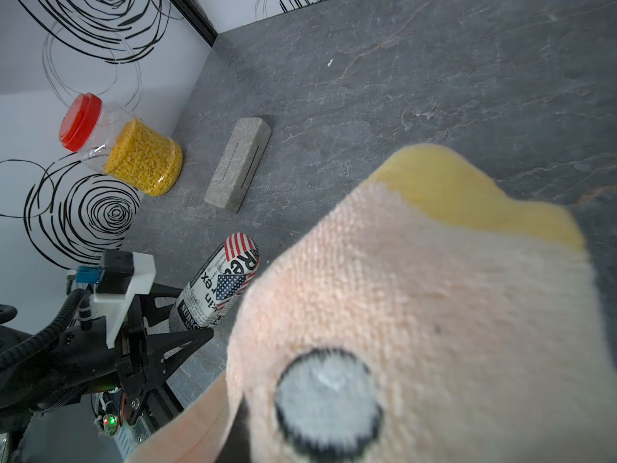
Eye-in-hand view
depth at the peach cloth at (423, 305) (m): 0.060
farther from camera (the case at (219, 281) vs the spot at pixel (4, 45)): spot at pixel (4, 45)
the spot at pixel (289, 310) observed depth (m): 0.069
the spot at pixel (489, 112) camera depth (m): 0.297
